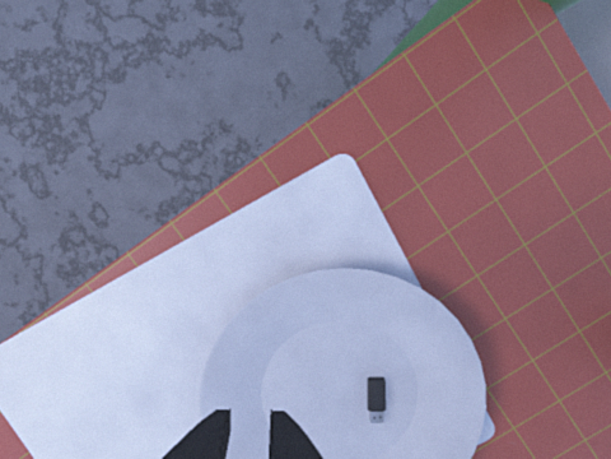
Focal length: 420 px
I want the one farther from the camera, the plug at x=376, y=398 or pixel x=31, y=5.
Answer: Pixel x=31, y=5.
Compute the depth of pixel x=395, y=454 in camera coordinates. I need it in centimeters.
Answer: Close to 39.7 cm.
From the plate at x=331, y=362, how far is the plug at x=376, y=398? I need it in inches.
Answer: approx 2.0 in
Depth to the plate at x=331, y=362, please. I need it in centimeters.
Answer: Close to 38.3 cm.
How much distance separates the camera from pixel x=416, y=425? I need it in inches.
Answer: 15.5 in, roughly.
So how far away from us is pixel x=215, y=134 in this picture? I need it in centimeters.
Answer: Roughly 119.1 cm.
